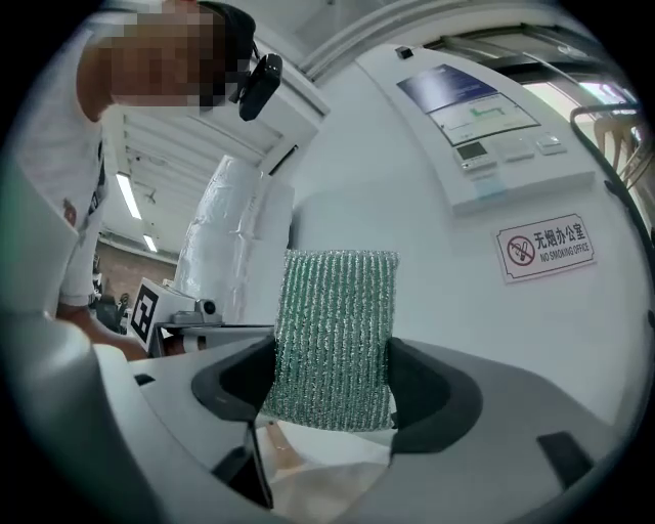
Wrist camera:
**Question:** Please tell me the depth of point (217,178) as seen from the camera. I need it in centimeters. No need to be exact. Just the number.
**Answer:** 45

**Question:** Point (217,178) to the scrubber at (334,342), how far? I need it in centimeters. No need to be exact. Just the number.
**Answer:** 65

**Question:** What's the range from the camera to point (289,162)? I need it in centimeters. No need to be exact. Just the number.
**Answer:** 116

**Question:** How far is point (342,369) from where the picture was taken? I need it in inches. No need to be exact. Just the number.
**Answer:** 3

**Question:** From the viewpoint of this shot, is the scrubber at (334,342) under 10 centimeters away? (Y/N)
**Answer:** Y

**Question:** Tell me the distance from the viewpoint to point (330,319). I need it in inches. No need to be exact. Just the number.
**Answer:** 4

